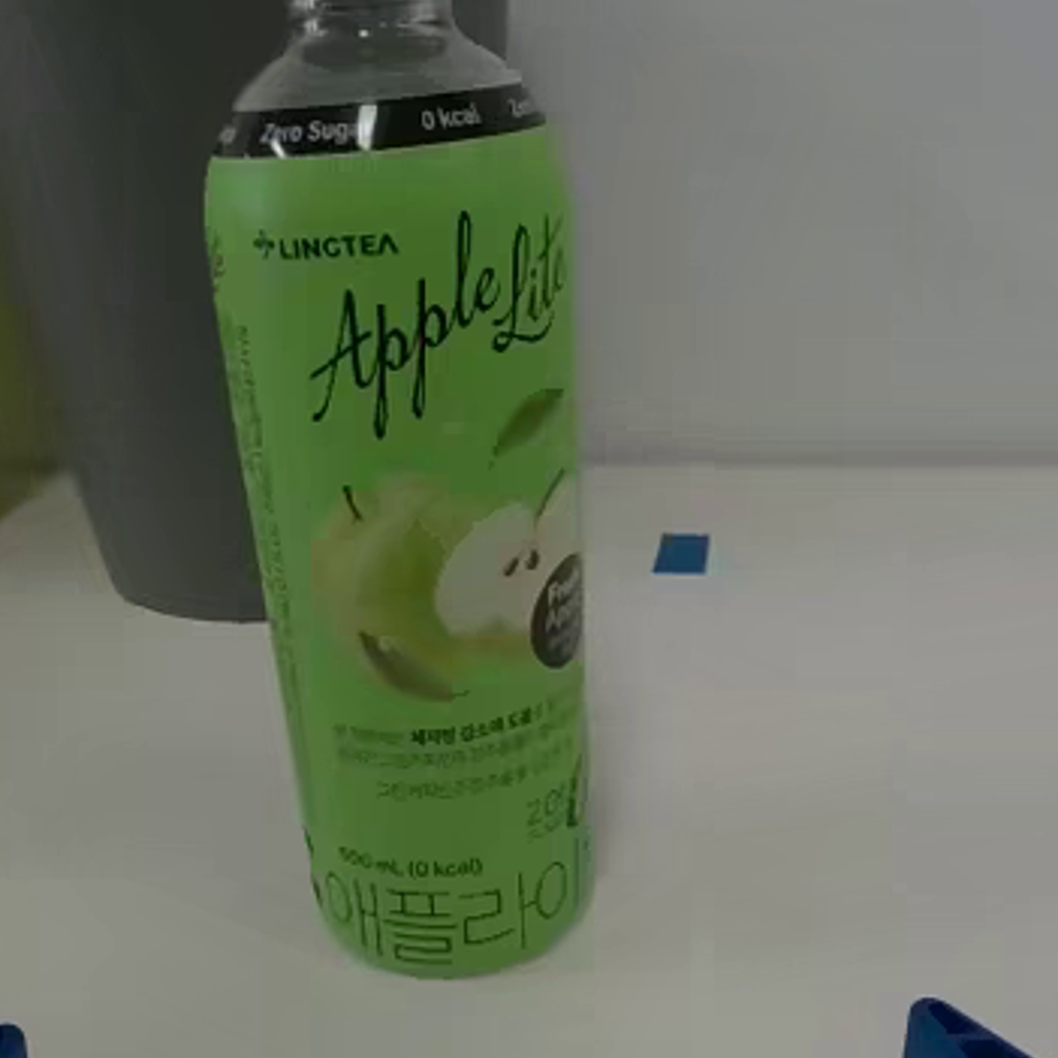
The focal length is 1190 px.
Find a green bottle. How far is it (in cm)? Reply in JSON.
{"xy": [405, 432], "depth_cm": 19.1}
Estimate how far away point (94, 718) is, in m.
0.364
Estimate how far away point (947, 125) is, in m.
0.450
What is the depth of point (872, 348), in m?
0.498
